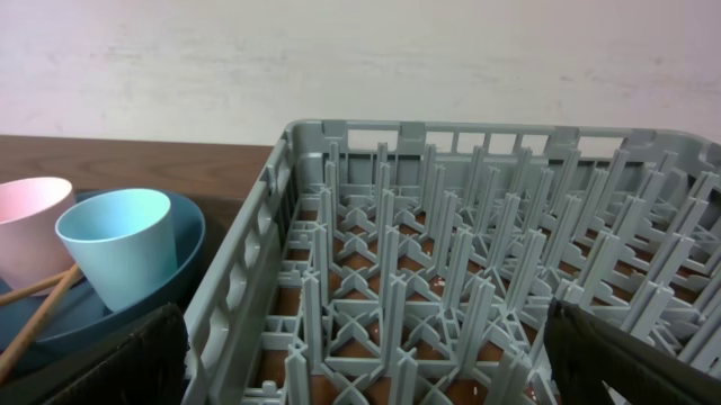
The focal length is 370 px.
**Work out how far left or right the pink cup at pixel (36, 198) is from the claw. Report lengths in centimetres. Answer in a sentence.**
The side offset from the fingertips to the pink cup at pixel (36, 198) works out to 27.5 cm left.

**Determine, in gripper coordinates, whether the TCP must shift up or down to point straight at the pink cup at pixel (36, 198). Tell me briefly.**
It's down in the gripper's frame.

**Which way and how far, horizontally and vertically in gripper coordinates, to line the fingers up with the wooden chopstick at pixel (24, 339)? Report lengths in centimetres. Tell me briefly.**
It's 19.9 cm left and 9.3 cm down.

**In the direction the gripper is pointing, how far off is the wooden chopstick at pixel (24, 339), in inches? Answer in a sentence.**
Projected onto the approach axis, the distance from the fingertips to the wooden chopstick at pixel (24, 339) comes to 3.5 in.

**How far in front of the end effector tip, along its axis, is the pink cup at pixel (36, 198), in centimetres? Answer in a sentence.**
The axial distance from the jaws to the pink cup at pixel (36, 198) is 20.8 cm.

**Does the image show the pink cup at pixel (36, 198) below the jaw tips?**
No.

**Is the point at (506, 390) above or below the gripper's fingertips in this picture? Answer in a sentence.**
In the picture, the point at (506, 390) is below the gripper's fingertips.

